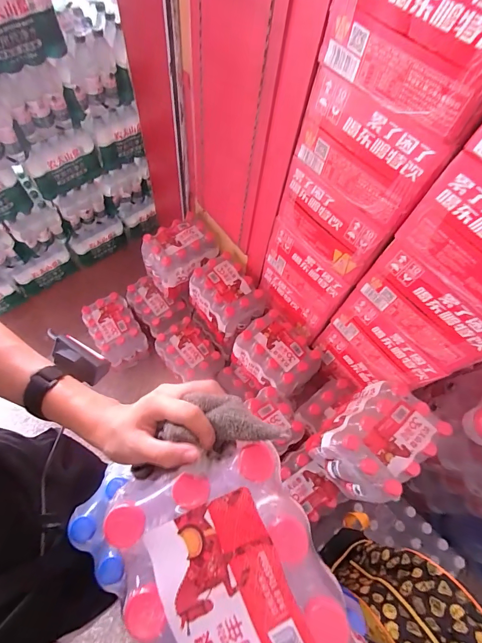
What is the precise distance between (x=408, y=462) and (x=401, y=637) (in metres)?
0.31

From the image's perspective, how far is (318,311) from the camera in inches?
40.38

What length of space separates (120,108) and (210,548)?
1.35 metres

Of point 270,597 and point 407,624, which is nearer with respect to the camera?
point 270,597

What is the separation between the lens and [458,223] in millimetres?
567

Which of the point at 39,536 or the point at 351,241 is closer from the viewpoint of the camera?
the point at 39,536

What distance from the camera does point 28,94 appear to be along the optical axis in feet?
3.22

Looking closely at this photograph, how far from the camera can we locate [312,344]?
1.14 m

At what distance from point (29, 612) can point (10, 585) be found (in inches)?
1.68

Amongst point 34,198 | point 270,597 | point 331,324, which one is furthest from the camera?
point 34,198

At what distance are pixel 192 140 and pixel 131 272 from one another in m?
0.92

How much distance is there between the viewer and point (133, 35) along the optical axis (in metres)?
1.12

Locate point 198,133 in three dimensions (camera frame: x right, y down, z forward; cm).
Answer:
(-13.1, -56.9, 105.9)

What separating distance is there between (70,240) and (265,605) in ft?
5.12

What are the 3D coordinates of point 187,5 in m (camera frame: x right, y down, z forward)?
(-0.115, -0.671, 0.741)

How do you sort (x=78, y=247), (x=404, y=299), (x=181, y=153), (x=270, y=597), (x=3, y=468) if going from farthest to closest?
(x=78, y=247)
(x=181, y=153)
(x=404, y=299)
(x=3, y=468)
(x=270, y=597)

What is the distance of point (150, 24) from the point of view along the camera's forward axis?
1.06 metres

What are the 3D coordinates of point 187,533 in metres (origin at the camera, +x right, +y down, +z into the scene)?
(-0.044, 0.169, 0.281)

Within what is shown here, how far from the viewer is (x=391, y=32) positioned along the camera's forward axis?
0.48 metres

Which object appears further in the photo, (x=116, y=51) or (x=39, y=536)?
(x=116, y=51)

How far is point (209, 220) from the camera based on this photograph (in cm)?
126.4

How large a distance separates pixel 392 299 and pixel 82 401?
649 mm

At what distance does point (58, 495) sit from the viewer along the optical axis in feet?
1.68
